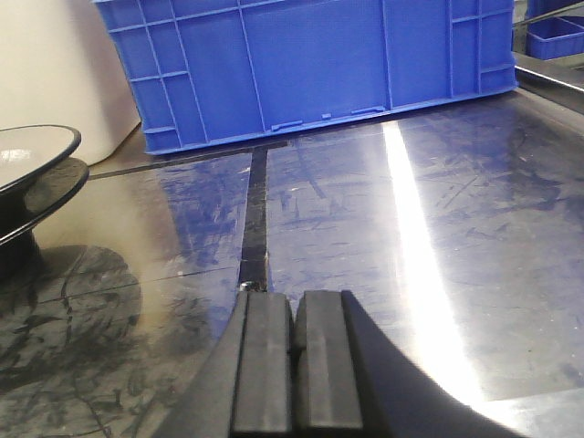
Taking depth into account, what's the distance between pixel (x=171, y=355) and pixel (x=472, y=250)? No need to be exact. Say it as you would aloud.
eighteen centimetres

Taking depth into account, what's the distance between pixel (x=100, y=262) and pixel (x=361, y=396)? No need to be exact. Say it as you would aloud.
twenty-nine centimetres

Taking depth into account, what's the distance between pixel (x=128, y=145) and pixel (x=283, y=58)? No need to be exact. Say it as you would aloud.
twenty-three centimetres

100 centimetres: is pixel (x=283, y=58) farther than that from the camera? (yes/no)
no

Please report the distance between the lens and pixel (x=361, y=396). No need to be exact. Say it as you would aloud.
eight centimetres

